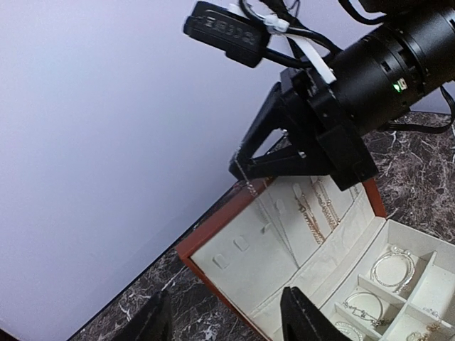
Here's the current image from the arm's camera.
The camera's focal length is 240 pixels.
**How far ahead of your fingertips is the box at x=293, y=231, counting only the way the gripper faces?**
roughly 5.5 in

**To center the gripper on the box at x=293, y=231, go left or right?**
right

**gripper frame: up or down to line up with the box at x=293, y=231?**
down

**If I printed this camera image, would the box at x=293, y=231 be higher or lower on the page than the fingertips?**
higher

